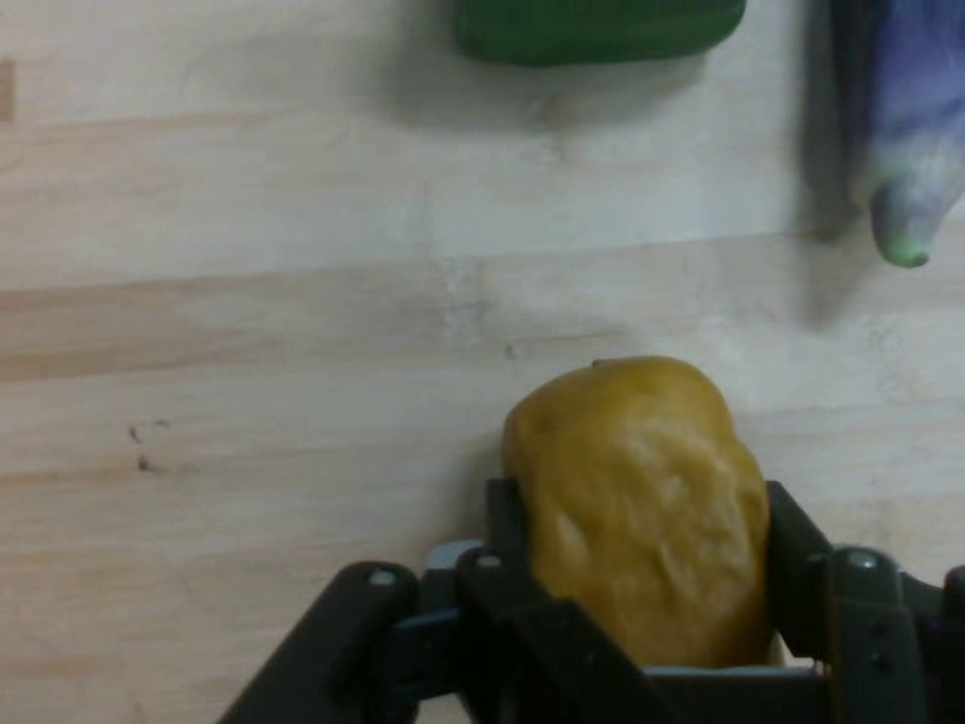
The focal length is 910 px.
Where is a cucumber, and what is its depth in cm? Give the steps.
Location: (498, 30)
Edges: (457, 33), (730, 33)
Apparent size = 730 - 457 = 273 px
Real size ≈ 7.6 cm
Distance from the camera = focal length * real size / apparent size = 910 * 7.6 / 273 = 25.3 cm
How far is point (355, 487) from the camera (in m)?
0.239
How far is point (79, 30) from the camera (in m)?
0.265
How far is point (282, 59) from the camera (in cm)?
26.4
